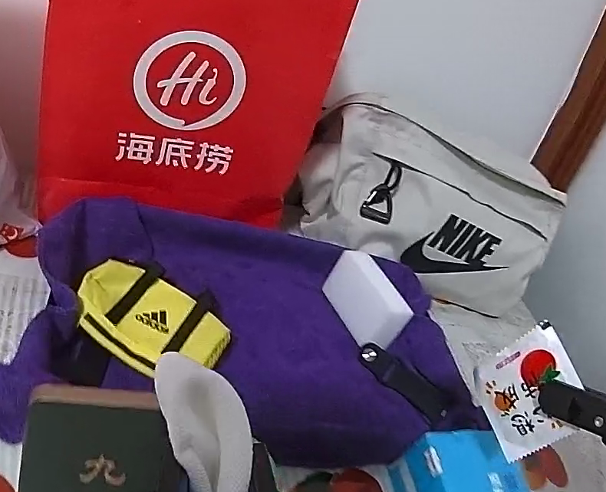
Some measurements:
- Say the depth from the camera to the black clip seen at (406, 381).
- 382 mm.
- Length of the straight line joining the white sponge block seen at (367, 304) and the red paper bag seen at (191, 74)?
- 237 mm.
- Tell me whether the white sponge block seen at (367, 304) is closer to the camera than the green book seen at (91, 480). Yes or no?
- No.
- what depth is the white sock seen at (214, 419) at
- 107 mm.
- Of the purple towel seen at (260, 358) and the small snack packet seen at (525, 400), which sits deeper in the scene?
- The purple towel.
